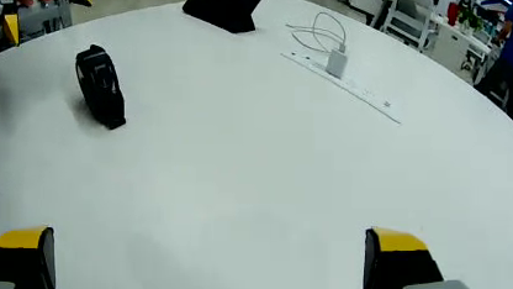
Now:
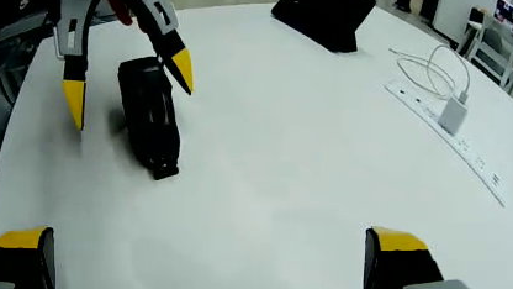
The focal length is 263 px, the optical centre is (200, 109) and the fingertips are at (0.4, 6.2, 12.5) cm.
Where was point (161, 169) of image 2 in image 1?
[114, 123]
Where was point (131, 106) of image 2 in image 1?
[87, 87]
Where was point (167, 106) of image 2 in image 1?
[113, 78]
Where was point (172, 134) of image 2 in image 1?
[118, 97]
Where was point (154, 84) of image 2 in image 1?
[103, 62]
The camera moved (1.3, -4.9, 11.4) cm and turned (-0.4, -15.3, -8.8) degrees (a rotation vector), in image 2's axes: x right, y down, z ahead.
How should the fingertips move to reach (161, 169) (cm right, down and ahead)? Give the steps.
Same point in image 1: (114, 123)
Lens distortion: small
Corrected for the turn = (114, 123) rotated by (0.4, 15.3, 8.8) degrees = (186, 113)
Shift in y = 113 − 169 = -56 px
Pixels from centre = 113 − 109 = 4 px
Depth = (focal length × move down − pixels from centre × move ahead) ÷ shift = (263 × (-4.9) − 4 × 11.4) ÷ (-56) = (-1288.7 − 45.6) ÷ (-56) = -1334.3 ÷ (-56) = 23.8 cm
Right of the camera ≈ -3.6 cm
Down from the camera ≈ 5.6 cm
From the fingertips = (right, down, depth) − fingertips = (-3.6, 5.6, 23.8) − (0.4, 6.2, 12.5) = (-4.0, -0.6, 11.3) cm
Is that point where the fingertips would close? no
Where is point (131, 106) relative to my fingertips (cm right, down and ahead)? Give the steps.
Same point in image 1: (87, 87)
Lens distortion: too large to triangulate
Depth by eye ≈ 22.4 cm
Right of the camera ≈ -6.1 cm
Down from the camera ≈ -0.2 cm
From the fingertips = (right, down, depth) − fingertips = (-6.1, -0.2, 22.4) − (0.4, 6.2, 12.5) = (-6.5, -6.4, 9.9) cm
Is that point where the fingertips would close? no
